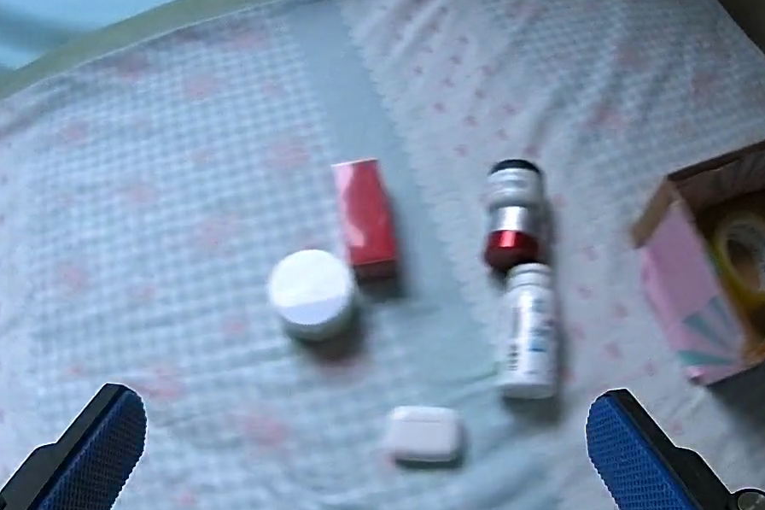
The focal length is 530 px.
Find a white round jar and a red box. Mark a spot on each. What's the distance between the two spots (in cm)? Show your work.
White round jar: at (313, 294), depth ≈ 42.5 cm
Red box: at (366, 221), depth ≈ 45.3 cm
Offset in the image plane ≈ 7.4 cm
Depth offset = 45.3 - 42.5 = 2.8 cm
Total distance = √(offset in the image plane² + depth offset²) = √(7.4² + 2.8²) = 7.9 cm
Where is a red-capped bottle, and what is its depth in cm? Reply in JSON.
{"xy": [511, 213], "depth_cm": 44.3}
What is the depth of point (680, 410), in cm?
38.5
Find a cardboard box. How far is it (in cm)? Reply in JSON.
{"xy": [668, 266], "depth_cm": 40.5}
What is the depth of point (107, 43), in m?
0.65
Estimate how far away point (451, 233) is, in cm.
48.6
